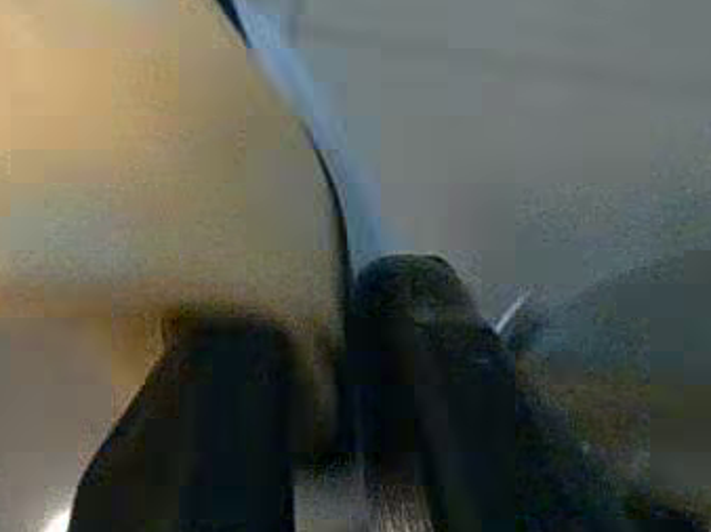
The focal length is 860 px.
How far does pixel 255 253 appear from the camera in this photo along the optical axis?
7.9 centimetres

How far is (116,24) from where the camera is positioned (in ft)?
0.28

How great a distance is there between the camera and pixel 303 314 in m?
0.08

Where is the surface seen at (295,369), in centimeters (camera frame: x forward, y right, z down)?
(7.8, -0.6, 0.9)

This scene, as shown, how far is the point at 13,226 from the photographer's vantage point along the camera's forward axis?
0.238ft

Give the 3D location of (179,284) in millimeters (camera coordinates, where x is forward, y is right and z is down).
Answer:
(75, -16, 2)

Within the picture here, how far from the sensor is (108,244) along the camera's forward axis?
0.07m

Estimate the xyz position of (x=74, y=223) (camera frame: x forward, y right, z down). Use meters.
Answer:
(0.074, -0.025, -0.004)

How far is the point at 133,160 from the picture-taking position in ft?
0.26

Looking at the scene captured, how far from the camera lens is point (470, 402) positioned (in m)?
0.07

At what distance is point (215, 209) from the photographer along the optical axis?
7.9 cm

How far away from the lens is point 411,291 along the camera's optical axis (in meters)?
0.08
